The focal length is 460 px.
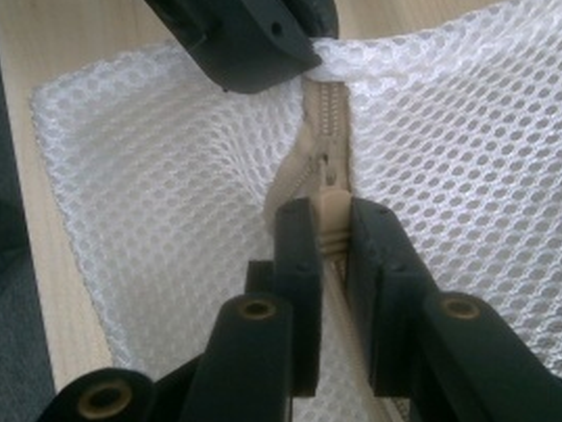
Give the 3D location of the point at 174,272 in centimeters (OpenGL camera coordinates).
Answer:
(-2.5, -1.5, -10.8)

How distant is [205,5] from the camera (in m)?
0.08

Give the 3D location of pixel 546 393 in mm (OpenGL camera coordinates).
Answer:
(29, -20, -50)

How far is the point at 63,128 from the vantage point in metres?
0.11

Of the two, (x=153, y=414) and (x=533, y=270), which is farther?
(x=533, y=270)

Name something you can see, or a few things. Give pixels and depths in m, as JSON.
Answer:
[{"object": "beige zipper", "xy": [318, 128], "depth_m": 0.099}]

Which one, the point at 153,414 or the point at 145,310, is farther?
the point at 145,310

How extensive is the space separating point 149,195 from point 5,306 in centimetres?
18.0

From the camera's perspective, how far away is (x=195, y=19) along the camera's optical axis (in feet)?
0.27

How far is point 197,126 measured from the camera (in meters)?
0.10

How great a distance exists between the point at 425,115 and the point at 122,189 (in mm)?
90

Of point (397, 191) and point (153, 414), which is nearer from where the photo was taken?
point (153, 414)

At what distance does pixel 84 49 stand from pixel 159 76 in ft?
0.26

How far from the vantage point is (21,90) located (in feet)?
0.54

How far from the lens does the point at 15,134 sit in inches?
6.37

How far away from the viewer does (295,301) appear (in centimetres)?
7.3

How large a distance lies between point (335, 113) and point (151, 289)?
0.195ft

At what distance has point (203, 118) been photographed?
10.4 cm
